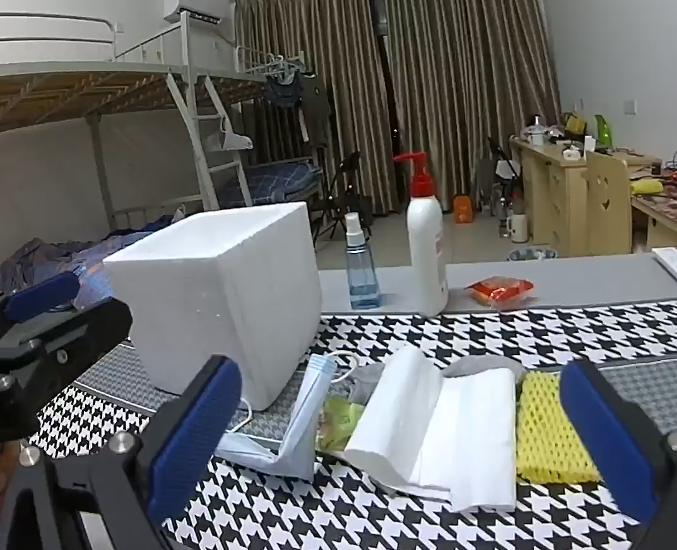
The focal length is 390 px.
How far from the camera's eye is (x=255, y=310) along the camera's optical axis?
34.4 cm

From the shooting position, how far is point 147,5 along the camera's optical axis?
97.53 inches

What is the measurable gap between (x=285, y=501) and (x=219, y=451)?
0.068 m

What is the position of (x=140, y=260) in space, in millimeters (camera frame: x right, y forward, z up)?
(-187, 330, 10)

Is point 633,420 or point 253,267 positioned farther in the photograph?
point 253,267

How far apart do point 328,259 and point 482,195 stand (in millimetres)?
1594

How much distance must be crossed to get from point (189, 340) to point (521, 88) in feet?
12.735

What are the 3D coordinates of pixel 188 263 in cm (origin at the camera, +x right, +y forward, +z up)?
(-12.6, 30.8, 0.8)

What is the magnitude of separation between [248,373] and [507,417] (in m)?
0.222

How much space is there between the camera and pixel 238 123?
3935mm

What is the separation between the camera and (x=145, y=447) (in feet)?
0.240

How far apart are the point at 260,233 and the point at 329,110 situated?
377.8 centimetres

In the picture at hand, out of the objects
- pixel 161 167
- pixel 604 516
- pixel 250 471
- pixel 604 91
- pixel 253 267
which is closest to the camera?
pixel 604 516

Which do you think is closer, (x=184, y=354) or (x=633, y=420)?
(x=633, y=420)

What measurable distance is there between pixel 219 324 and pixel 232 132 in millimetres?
2070

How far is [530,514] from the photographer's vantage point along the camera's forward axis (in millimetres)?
196

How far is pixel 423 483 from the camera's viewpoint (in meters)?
0.235

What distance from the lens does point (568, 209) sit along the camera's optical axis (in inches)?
63.28

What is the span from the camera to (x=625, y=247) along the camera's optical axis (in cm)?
90.7

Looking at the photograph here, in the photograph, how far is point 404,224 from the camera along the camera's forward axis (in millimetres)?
3622

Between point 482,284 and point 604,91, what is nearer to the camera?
point 482,284

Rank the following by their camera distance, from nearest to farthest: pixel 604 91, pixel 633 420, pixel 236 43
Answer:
1. pixel 633 420
2. pixel 604 91
3. pixel 236 43

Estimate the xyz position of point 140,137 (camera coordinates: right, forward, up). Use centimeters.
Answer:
(-165.4, 271.6, 106.0)
